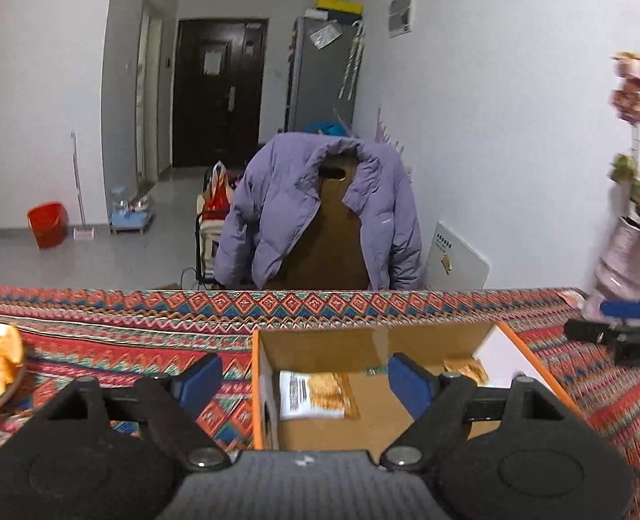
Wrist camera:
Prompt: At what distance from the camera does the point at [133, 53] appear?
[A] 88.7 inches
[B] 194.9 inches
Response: A

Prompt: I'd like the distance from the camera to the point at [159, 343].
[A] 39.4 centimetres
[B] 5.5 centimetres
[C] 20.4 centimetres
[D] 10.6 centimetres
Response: A

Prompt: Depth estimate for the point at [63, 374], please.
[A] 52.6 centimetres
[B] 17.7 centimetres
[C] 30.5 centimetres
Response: C

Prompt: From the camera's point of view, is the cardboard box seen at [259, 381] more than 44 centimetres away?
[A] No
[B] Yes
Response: A

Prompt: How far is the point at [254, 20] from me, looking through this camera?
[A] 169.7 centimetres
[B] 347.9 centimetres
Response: B

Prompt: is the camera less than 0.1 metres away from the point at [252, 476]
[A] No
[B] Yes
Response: B

